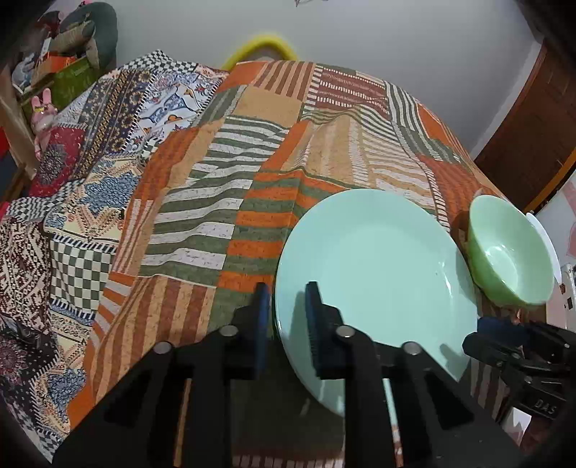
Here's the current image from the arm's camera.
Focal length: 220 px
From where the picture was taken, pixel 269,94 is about 372 mm away.
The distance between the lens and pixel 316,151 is 215 mm.
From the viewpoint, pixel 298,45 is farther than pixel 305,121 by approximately 561 mm.
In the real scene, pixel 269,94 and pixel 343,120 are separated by 180 mm, point to point.
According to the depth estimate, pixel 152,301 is 140 mm from the camera.
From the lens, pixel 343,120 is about 289 mm away.
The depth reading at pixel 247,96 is 349 mm.
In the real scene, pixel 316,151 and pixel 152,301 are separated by 204 mm, point to point.
